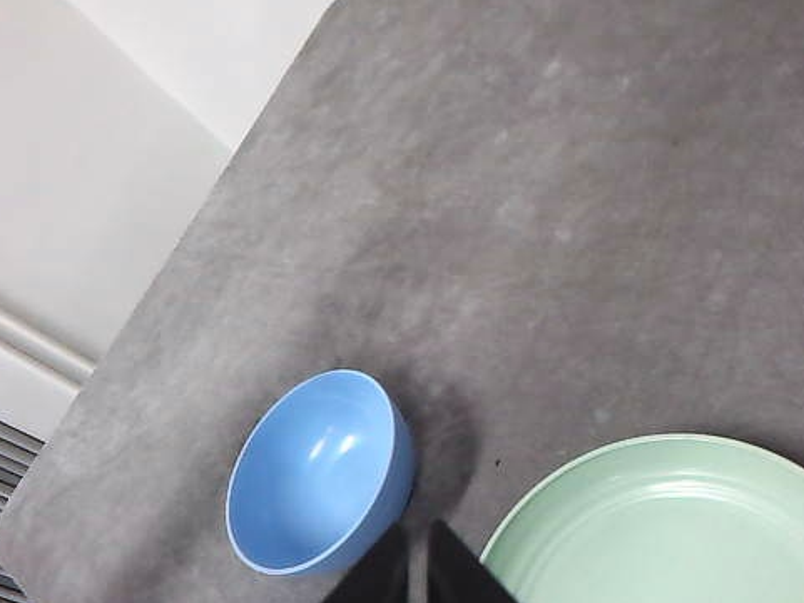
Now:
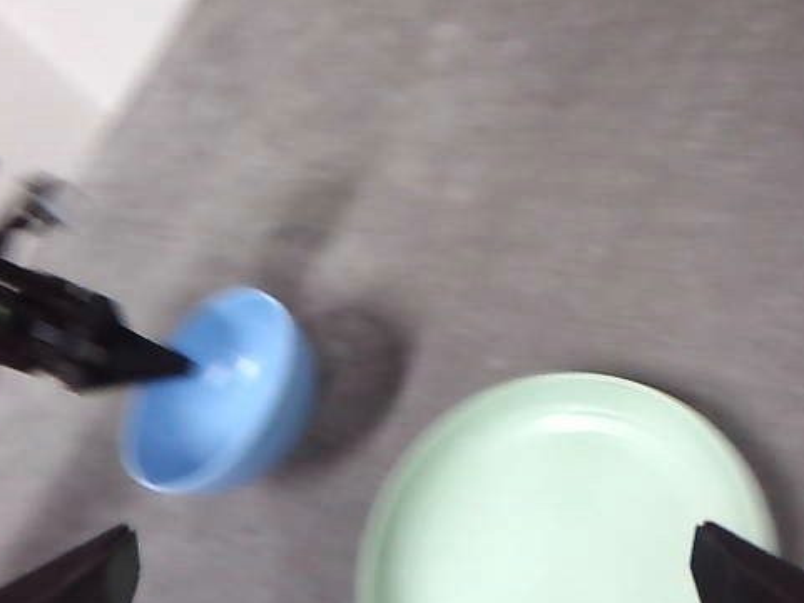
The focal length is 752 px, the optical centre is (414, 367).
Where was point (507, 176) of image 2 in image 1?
[618, 217]
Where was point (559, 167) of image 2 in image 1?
[675, 208]
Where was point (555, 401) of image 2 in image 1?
[670, 463]
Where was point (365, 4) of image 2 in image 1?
[473, 41]
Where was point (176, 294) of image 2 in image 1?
[282, 332]
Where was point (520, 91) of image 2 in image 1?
[634, 127]
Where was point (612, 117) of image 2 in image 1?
[735, 155]
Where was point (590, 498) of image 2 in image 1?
[709, 572]
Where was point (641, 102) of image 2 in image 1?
[767, 138]
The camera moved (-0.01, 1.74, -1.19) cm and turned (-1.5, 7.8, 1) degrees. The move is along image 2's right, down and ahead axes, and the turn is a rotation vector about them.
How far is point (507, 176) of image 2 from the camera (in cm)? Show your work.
Match in image 1: (618, 217)
Lens distortion: small
Without the rotation = (618, 217) rotated by (1.5, -7.8, -1) degrees = (509, 198)
Shift in y = 198 − 176 = 22 px
Pixels from centre = 198 − 367 = -169 px
Depth = (focal length × move down − pixels from centre × move ahead) / shift = (752 × 1.74 − (-169) × (-1.19)) / 22 = (1308.48 − 201.11) / 22 = 1107.37 / 22 = 50.3 cm
